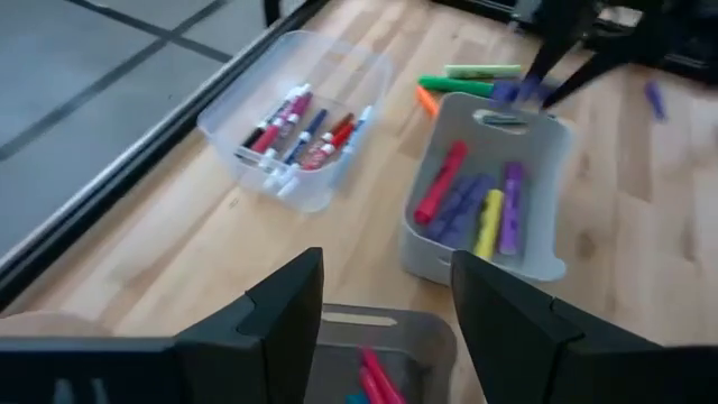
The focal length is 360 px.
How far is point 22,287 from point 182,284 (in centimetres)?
13.9

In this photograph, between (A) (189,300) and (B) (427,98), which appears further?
(B) (427,98)

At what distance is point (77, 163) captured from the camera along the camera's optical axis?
149.3cm

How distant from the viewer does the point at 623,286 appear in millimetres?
373

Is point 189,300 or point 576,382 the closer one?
point 576,382

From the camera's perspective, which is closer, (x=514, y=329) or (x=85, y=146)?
(x=514, y=329)

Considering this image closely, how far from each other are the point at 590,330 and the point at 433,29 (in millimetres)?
654

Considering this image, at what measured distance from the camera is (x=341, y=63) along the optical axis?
548 millimetres

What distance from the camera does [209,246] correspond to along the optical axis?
36.9cm

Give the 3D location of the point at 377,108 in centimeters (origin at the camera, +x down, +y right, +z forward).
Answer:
(-13.3, 2.2, 49.6)

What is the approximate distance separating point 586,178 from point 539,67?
9.85 inches

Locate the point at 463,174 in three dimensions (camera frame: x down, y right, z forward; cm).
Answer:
(-3.8, 12.2, 43.1)

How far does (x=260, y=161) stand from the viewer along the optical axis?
0.34 meters

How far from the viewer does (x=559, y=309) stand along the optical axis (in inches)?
2.77

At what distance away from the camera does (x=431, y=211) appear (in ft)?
1.27

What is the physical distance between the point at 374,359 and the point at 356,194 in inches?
7.08

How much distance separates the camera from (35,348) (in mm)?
34

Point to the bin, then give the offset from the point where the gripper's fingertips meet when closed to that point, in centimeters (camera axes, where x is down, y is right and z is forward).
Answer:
(487,208), offset (-1.7, 12.8, 28.7)
